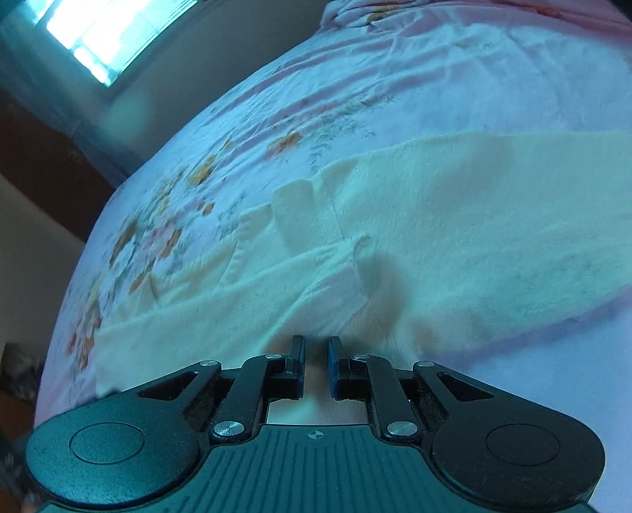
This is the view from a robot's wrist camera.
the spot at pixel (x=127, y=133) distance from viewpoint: 58.4 inches
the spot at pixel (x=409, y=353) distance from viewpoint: 5.5 inches
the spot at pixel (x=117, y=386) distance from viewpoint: 10.4 inches
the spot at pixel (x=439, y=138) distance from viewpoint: 7.9 inches
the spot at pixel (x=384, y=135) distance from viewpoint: 9.3 inches
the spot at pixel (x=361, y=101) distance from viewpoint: 11.4 inches
